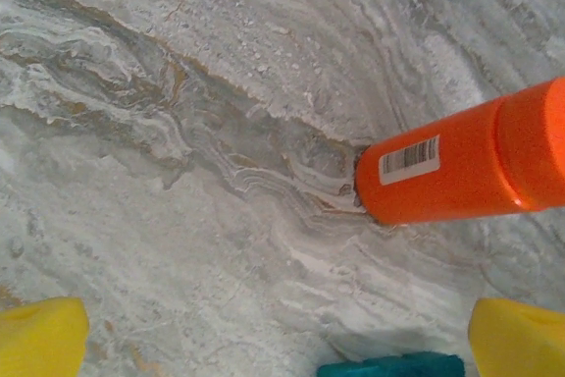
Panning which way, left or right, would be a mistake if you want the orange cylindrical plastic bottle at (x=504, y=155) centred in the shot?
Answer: left
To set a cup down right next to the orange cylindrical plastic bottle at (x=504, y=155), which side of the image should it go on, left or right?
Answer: right
